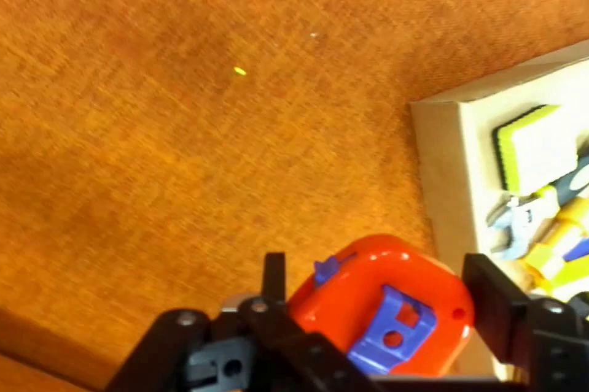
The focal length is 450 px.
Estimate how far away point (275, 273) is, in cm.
14.3
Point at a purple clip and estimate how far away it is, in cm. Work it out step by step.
Location: (376, 356)
Edge pixels: (369, 325), (417, 349)
Apparent size = √((417 - 369)² + (349 - 325)²) = 54 px
Real size ≈ 1.8 cm
Depth = focal length × real size / apparent size = 450 × 1.8 / 54 = 15.0 cm
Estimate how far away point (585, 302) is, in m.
0.362
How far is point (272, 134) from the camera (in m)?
0.283
